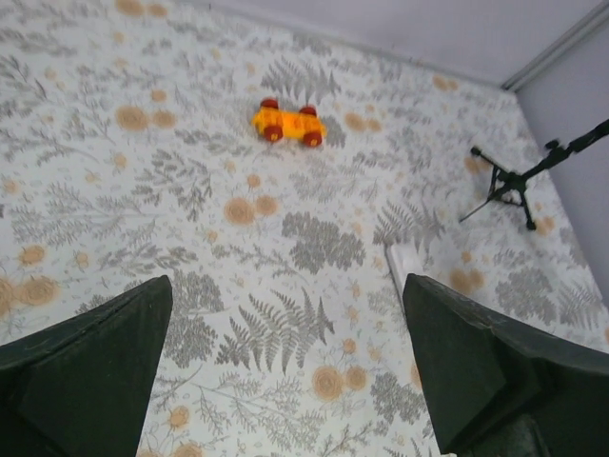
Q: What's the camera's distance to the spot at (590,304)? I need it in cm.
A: approximately 77.6 centimetres
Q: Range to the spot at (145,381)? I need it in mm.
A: approximately 121 millimetres
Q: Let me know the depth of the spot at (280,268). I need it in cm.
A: approximately 52.1 centimetres
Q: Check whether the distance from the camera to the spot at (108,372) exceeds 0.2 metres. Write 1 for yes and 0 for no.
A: 0
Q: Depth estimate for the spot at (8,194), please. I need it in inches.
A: approximately 16.4 inches
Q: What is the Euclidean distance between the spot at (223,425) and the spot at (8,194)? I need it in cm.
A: approximately 32.8 centimetres
